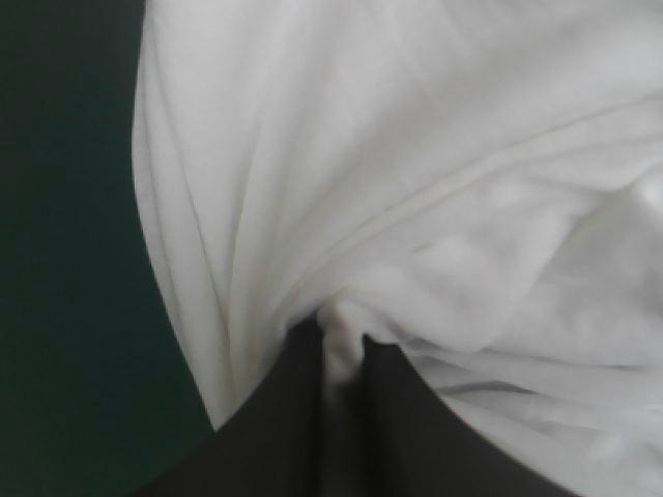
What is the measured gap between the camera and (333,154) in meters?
0.127

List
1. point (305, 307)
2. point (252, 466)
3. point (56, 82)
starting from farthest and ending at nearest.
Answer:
point (56, 82) → point (305, 307) → point (252, 466)

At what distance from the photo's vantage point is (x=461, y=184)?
0.122 m

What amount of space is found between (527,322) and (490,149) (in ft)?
0.142

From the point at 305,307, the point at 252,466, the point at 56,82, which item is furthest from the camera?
the point at 56,82

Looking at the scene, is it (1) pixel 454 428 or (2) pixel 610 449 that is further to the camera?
(2) pixel 610 449

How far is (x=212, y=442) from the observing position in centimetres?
7.3

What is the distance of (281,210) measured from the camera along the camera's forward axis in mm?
128

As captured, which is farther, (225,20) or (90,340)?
(90,340)

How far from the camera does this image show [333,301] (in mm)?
115

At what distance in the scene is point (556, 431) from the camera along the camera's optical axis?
13.2 cm

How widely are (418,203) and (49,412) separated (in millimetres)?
143

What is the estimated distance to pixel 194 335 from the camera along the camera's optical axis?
0.138 meters

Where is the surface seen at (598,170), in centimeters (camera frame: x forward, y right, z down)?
(12.4, 6.4, -1.3)

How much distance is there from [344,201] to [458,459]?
0.068 meters

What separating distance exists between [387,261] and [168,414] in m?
0.092

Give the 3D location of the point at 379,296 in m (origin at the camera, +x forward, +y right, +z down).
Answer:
(0.118, 0.011, 0.017)

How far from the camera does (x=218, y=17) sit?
13.0cm

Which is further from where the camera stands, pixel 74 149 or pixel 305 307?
pixel 74 149

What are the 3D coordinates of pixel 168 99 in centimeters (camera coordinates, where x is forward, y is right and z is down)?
(13.0, -4.1, -3.2)

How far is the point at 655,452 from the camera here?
0.130 m
